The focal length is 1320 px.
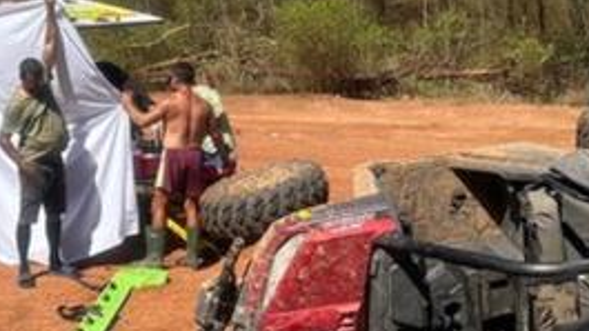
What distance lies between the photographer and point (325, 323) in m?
5.06

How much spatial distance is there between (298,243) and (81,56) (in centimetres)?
540

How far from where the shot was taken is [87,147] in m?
10.3

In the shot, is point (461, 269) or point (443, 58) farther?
point (443, 58)

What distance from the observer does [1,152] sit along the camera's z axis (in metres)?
10.2

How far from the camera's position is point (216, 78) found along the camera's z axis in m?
26.3

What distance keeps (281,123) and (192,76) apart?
11.1 m

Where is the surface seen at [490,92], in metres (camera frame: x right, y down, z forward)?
(3.55, -1.33, 24.27)

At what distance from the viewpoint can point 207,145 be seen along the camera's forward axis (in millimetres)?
10217

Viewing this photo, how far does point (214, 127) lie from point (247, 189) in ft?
2.79

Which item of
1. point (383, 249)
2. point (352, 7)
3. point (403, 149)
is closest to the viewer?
point (383, 249)

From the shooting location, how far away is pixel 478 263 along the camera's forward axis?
14.2ft

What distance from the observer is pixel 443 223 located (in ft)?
20.2

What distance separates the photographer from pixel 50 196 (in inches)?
382

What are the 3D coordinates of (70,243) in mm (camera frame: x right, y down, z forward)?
(-1747, 605, 10221)

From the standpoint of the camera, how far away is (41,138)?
9609 mm

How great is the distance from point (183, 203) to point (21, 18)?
189 cm

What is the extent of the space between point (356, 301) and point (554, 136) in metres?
13.6

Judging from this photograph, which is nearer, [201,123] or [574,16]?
[201,123]

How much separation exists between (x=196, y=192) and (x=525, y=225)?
4.33 metres

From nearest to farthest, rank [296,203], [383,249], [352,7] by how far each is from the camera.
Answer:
[383,249] → [296,203] → [352,7]

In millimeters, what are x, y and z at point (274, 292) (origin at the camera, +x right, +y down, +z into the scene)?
(-78, 492, 5113)

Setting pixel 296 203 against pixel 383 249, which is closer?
pixel 383 249
